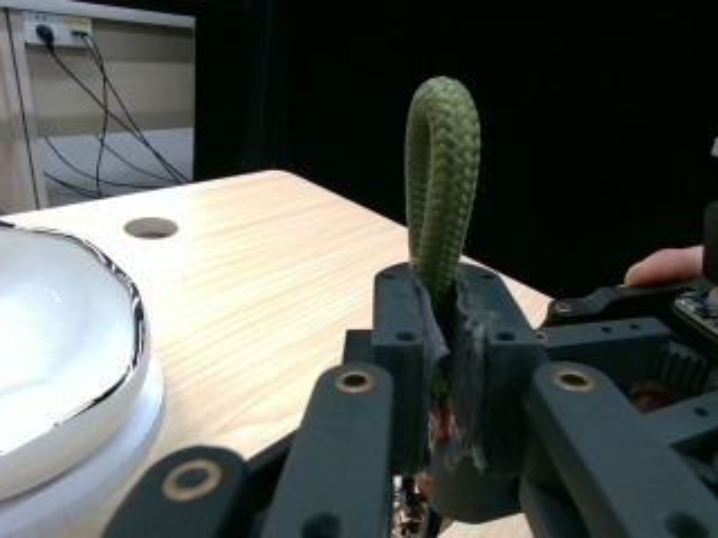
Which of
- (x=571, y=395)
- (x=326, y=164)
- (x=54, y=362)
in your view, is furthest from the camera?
(x=326, y=164)

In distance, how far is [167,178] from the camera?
1.775 m

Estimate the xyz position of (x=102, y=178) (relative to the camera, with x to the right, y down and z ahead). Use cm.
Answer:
(-84.4, -30.0, 165.4)

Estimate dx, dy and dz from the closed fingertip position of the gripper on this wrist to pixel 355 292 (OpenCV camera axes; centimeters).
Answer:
(-2.1, 1.5, 33.7)

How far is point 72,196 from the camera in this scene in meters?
1.642

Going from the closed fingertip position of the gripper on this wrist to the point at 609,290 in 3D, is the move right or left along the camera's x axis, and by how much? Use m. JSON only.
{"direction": "right", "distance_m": 0.070}

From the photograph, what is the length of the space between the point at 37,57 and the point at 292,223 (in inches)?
47.90

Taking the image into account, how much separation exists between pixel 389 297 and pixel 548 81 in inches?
36.67

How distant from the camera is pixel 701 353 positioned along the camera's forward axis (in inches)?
5.67

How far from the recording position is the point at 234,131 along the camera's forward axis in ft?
4.622

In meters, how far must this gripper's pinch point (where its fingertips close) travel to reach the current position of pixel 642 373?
0.091

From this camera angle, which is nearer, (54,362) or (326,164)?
(54,362)

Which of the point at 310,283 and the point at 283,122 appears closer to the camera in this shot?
the point at 310,283

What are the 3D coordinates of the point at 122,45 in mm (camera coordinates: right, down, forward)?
(-695, -659, 1472)

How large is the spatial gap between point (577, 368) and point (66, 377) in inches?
11.42

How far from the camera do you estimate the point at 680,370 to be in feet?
0.480

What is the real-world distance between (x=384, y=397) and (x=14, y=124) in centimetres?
165.8

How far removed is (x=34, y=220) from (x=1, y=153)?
127.6cm

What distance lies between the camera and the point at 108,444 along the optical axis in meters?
0.259

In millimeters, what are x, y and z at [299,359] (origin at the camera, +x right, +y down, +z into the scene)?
(-43, 67, 360)

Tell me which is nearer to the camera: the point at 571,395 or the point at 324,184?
the point at 571,395

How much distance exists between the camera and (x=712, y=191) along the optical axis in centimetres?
76.4

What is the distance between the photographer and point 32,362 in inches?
10.92

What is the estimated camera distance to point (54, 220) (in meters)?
0.485

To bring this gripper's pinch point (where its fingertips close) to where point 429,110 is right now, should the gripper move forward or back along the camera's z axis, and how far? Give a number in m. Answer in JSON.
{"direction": "back", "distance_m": 0.026}

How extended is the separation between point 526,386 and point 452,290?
3.2 cm

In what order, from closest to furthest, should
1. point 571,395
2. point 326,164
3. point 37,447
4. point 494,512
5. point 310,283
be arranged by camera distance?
1. point 571,395
2. point 494,512
3. point 37,447
4. point 310,283
5. point 326,164
